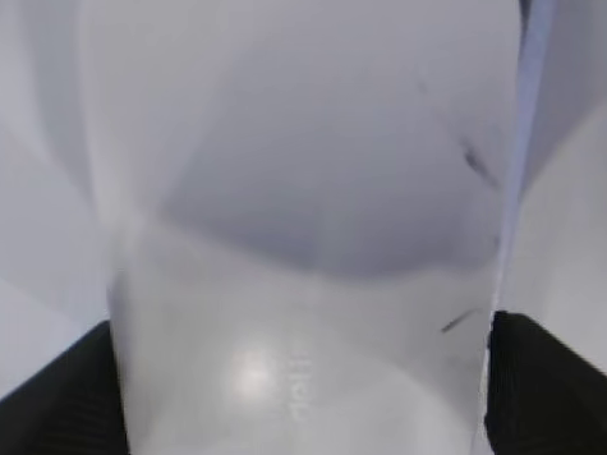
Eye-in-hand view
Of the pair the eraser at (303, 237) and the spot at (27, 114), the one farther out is the spot at (27, 114).
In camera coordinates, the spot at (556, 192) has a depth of 136 mm.
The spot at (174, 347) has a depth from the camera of 103 mm.
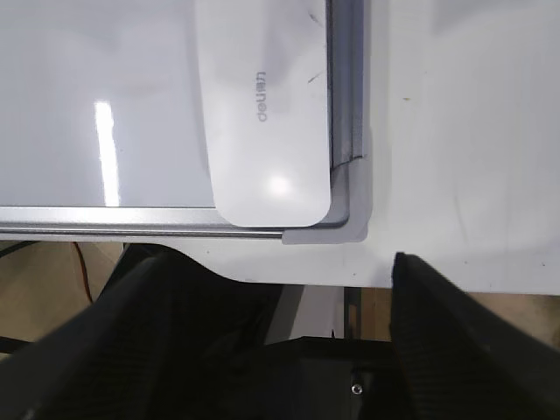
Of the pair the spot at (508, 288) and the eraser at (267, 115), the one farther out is the spot at (508, 288).
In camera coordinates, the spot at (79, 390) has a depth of 69 mm.
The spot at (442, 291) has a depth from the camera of 93 mm.
